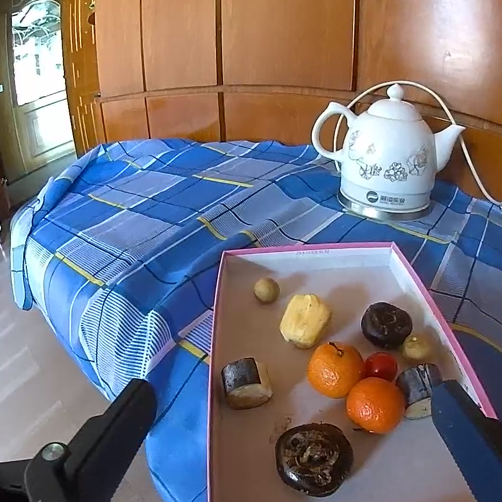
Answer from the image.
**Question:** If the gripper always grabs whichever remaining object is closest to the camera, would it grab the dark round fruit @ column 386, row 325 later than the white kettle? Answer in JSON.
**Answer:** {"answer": "no"}

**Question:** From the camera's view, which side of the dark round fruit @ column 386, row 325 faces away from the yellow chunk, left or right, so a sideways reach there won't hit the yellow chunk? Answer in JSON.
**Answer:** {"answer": "right"}

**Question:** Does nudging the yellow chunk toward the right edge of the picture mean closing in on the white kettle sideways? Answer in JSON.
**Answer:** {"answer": "yes"}

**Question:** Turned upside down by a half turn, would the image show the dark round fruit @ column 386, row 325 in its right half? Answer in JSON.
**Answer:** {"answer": "no"}

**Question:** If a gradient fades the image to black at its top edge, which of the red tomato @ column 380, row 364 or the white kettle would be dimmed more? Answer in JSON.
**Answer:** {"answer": "the white kettle"}

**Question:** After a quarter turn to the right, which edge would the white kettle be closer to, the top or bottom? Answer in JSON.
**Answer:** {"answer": "bottom"}

